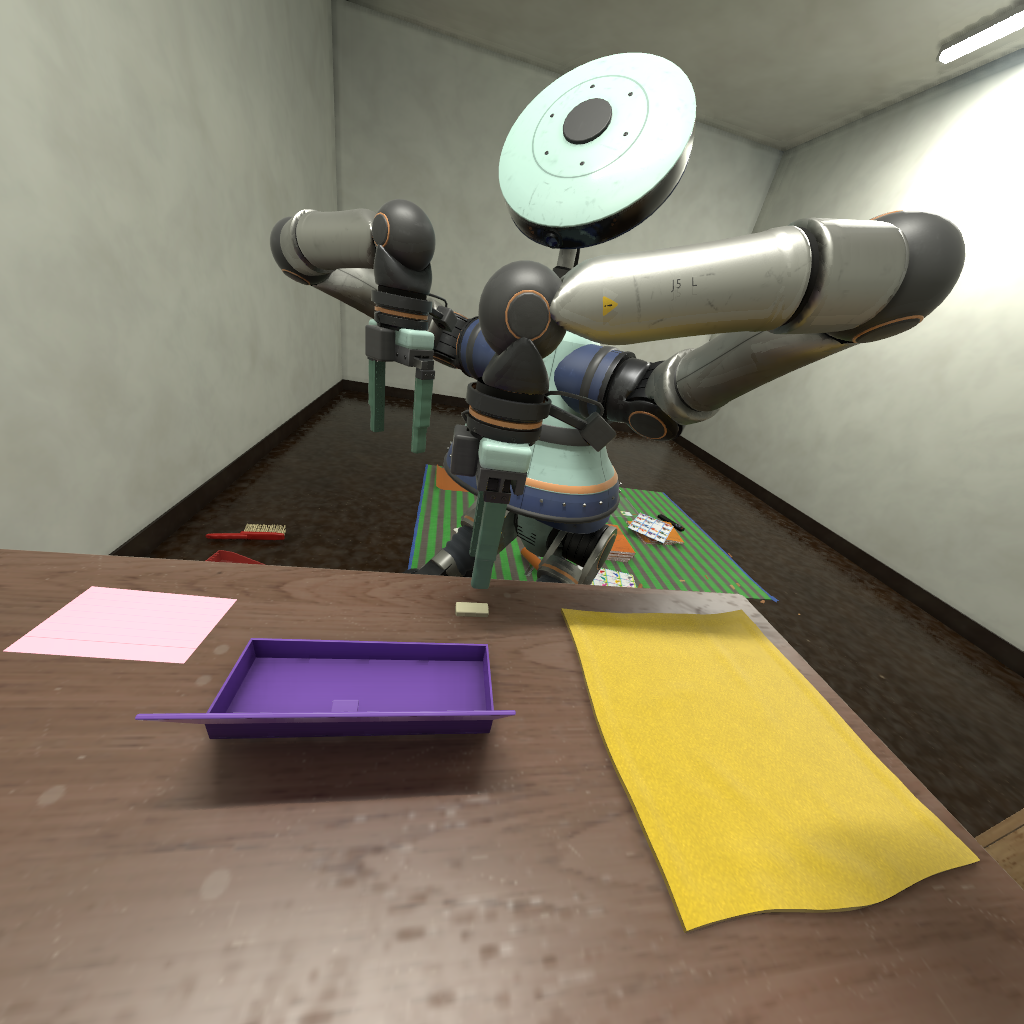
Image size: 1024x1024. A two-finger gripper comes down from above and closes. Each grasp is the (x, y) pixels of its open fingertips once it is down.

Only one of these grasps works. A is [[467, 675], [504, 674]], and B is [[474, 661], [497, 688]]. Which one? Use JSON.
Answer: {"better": "A", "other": "finger_hits_object"}

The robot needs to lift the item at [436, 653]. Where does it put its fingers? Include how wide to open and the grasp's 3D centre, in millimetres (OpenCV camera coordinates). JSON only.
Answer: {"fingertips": [[360, 676], [371, 634]], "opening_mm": 45, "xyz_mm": [-130, 128, 339]}

